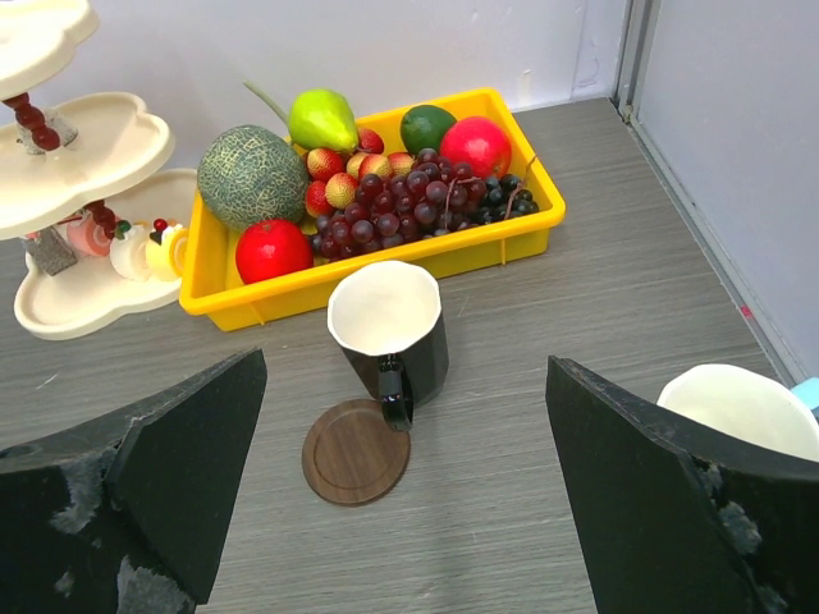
- Picture this frame reflected across its vertical center line. On which side of the white mug @ (746, 406), right or left, does the black mug @ (385, 316) land?
[A] right [B] left
- A
- Which appears later when sweeping across the photo from right to left, the black mug @ (385, 316) or the white mug @ (746, 406)?
[A] the white mug [B] the black mug
- B
